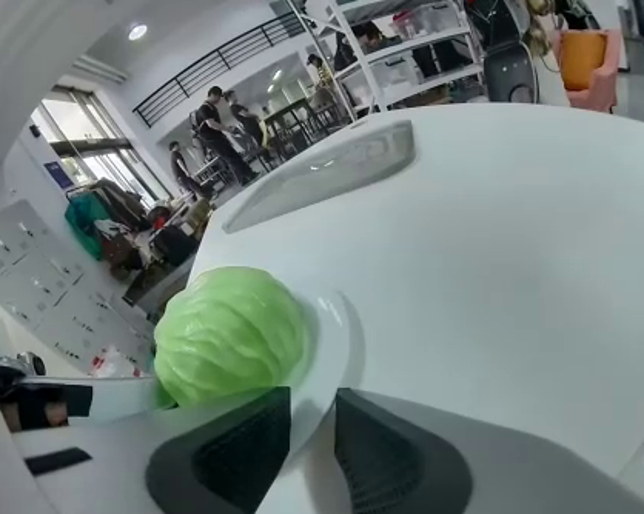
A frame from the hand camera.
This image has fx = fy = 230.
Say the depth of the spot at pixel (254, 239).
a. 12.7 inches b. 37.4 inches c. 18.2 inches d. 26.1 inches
a. 12.7 inches
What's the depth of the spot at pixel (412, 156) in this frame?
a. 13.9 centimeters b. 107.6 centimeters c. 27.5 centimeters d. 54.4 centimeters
c. 27.5 centimeters
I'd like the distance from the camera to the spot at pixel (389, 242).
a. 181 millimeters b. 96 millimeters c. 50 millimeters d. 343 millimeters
a. 181 millimeters
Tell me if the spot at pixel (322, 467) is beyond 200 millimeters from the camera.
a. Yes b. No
b. No
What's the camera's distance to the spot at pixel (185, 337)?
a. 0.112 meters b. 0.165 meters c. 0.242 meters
a. 0.112 meters
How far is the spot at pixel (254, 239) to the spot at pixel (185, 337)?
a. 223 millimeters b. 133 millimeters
a. 223 millimeters
